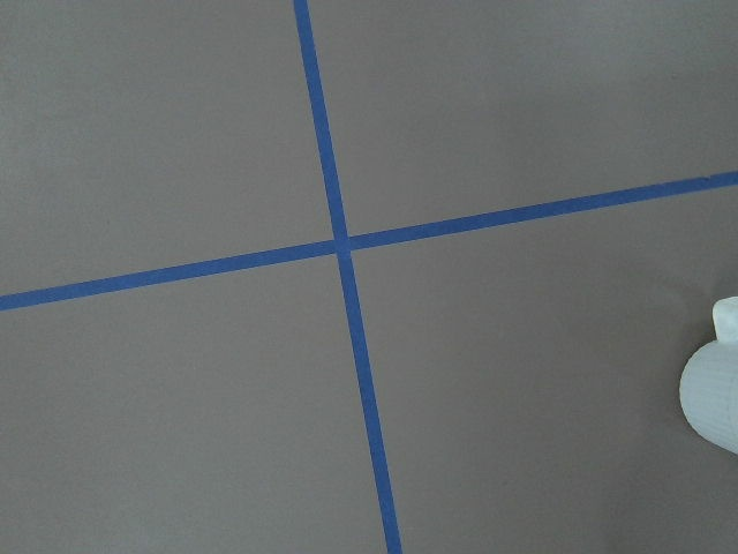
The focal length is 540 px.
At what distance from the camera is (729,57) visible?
38.8cm

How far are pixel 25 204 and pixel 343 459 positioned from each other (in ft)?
0.925

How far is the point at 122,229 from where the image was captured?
0.372m

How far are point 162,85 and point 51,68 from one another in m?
0.079

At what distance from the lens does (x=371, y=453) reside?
1.214 ft

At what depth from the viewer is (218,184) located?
375 millimetres

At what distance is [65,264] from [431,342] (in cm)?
25.9

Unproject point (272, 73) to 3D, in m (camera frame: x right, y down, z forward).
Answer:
(-0.068, -0.146, 0.379)

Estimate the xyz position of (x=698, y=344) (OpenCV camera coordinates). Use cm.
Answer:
(23.2, 4.5, 37.8)

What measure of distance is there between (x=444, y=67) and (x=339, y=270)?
16.3 cm

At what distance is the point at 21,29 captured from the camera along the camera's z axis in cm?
37.7

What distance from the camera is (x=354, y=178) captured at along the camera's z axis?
1.239 feet

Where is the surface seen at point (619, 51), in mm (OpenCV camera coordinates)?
(180, -165, 386)

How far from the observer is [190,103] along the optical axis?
0.377 meters

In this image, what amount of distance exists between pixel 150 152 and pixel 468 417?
0.288 m

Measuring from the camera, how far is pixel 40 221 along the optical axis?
37.1 centimetres

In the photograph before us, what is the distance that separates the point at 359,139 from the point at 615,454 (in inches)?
11.19

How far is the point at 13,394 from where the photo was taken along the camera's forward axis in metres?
0.366
